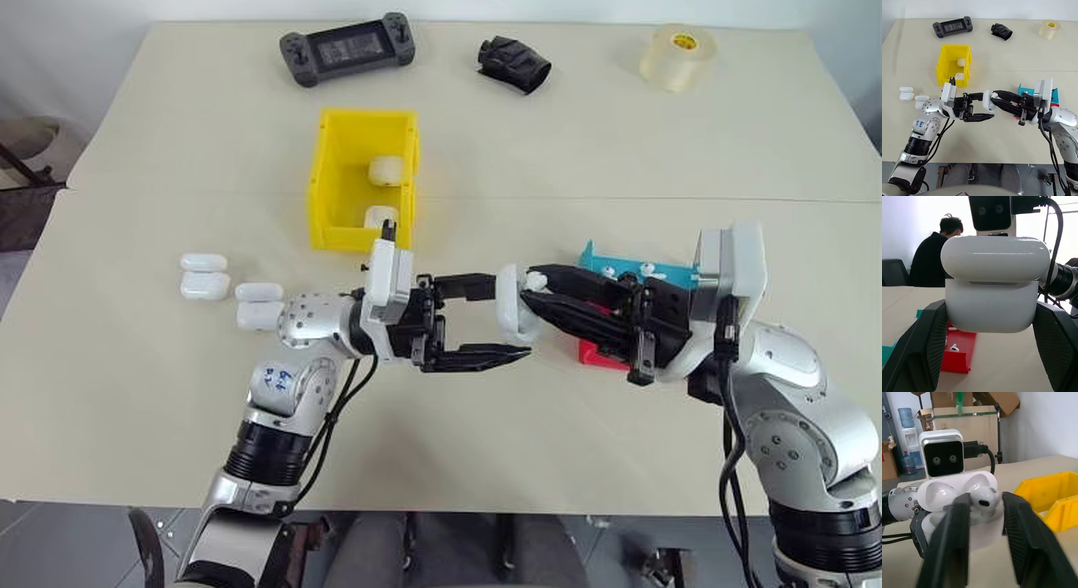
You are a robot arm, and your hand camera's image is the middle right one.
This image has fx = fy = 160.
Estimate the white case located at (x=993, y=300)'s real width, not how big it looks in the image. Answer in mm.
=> 50 mm.
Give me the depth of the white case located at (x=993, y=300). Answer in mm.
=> 83 mm.
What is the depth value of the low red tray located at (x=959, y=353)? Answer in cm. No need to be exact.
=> 24 cm.
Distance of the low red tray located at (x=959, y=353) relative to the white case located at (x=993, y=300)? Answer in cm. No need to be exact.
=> 18 cm.
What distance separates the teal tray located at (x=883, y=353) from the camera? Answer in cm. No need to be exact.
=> 26 cm.
